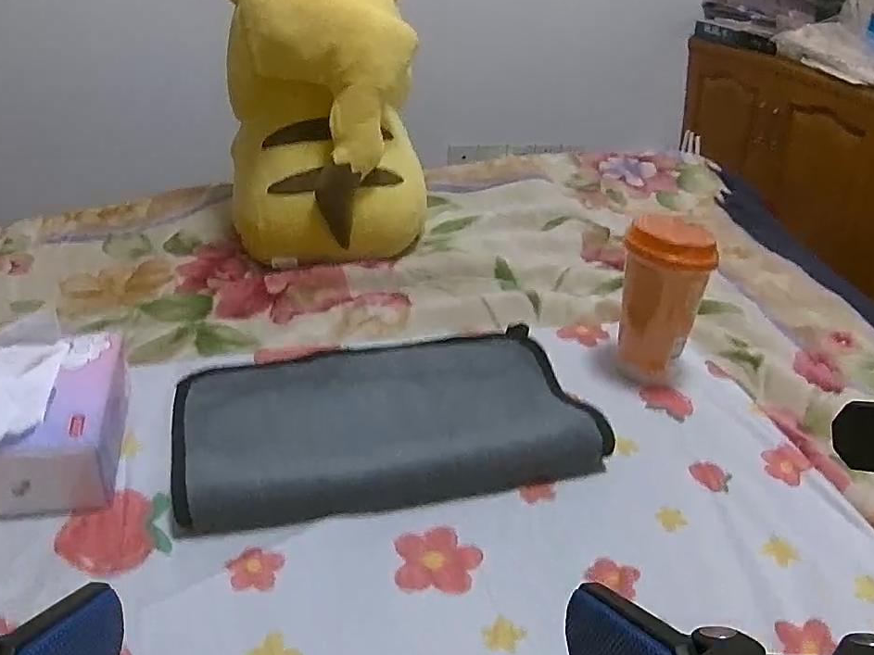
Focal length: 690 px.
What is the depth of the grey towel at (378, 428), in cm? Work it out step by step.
True size ~ 30.7 cm
Edge pixels: (171, 458), (580, 400)
Apparent size = sqrt((580 - 171)**2 + (458 - 400)**2) = 413 px
Depth = focal length * true size / apparent size = 690 * 30.7 / 413 = 51.3 cm
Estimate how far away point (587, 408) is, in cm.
48.2
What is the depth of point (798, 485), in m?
0.45
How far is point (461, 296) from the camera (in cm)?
73.2
